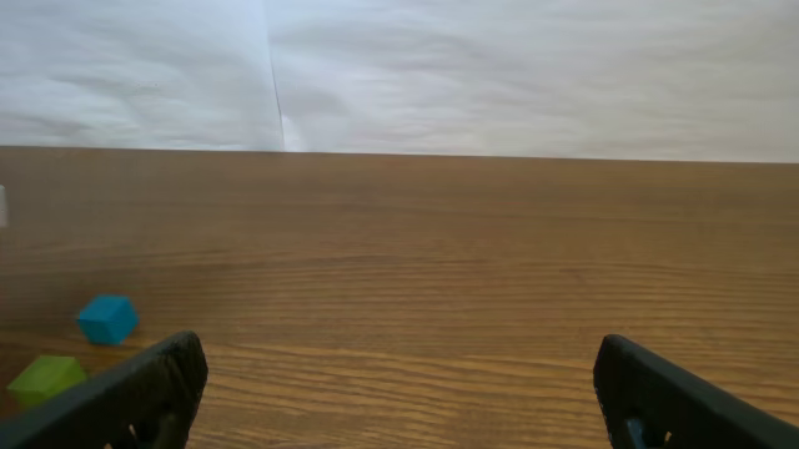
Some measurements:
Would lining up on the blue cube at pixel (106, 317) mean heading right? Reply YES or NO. NO.
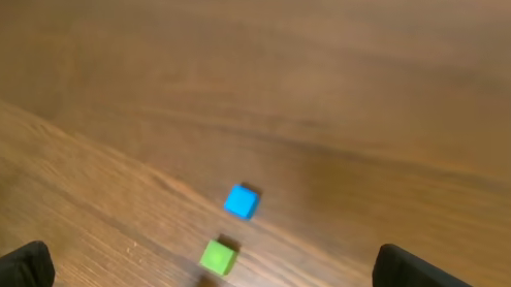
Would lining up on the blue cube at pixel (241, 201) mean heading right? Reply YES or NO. YES.
